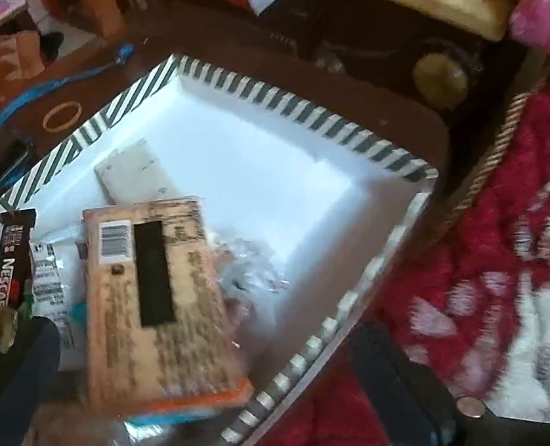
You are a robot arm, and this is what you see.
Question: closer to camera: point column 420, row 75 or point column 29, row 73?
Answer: Point column 420, row 75.

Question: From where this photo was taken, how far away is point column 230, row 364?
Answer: 145 mm.

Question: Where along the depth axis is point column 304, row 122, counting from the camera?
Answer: 263 mm.

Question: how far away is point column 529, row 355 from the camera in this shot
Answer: 202 mm.

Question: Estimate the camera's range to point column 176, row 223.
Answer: 191 mm.

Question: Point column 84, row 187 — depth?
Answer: 280 mm.

